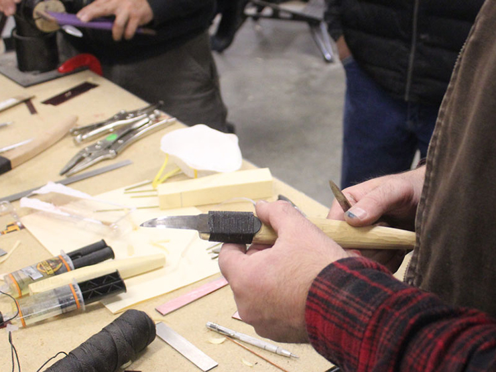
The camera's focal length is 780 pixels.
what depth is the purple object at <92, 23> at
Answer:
131.1 centimeters or so.
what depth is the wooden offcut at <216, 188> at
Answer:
100.4 centimeters or so.
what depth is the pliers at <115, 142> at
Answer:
114.9 centimeters or so.
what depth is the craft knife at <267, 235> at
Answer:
70.5 centimeters or so.
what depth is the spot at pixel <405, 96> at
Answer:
126.3 centimeters or so.
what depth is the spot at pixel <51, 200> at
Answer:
101.0 centimeters or so.
